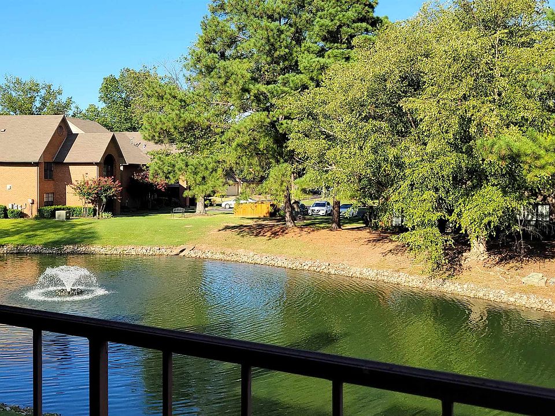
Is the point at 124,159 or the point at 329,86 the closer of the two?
the point at 329,86

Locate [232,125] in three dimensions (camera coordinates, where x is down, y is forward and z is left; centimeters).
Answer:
(-380, 2589, 207)

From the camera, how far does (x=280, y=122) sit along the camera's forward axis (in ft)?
83.0

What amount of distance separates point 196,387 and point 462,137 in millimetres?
11536

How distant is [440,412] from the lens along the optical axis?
28.7 ft

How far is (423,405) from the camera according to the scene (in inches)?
349

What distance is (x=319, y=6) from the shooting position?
2786 centimetres

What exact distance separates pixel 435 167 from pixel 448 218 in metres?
1.75

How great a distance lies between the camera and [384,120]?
65.0 ft

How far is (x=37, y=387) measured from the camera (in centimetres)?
227

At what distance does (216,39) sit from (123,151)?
1866cm

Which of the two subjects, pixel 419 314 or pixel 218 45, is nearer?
pixel 419 314

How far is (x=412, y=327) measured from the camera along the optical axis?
13.7m

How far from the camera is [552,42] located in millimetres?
16797

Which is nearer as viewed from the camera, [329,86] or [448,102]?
[448,102]

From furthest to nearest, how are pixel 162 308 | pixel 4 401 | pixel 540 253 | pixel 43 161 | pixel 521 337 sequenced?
pixel 43 161
pixel 540 253
pixel 162 308
pixel 521 337
pixel 4 401

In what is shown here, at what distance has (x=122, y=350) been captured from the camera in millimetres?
11562

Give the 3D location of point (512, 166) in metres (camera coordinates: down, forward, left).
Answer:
(-1.21, 16.42, -6.87)

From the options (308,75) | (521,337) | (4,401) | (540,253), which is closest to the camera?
(4,401)

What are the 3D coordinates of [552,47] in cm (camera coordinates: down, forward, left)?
(-471, 1650, -809)

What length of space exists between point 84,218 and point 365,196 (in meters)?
20.3

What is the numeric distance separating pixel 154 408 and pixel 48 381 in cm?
225

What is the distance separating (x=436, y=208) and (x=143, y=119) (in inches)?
589
